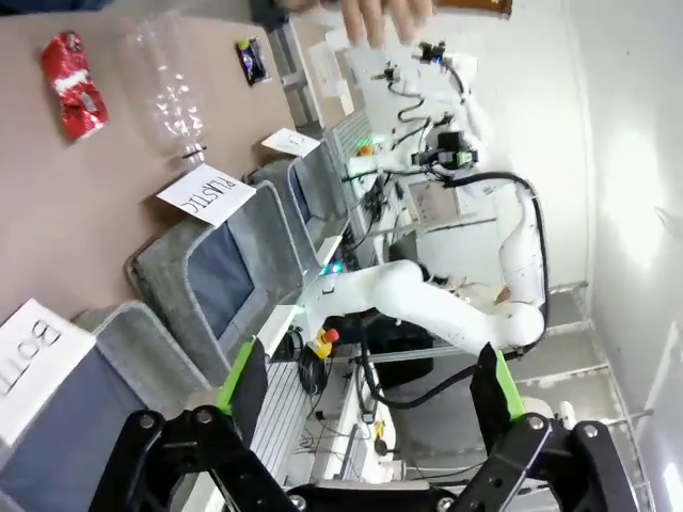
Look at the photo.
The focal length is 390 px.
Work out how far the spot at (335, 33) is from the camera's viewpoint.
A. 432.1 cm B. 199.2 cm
B
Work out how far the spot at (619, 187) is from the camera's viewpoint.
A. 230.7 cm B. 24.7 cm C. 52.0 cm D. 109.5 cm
A
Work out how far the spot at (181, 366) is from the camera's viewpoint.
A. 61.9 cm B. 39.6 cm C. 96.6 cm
B
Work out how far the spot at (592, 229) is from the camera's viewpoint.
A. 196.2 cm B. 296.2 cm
B
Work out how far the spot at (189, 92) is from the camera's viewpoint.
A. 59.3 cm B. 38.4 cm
A
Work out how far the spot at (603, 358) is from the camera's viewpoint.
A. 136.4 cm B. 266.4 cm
B
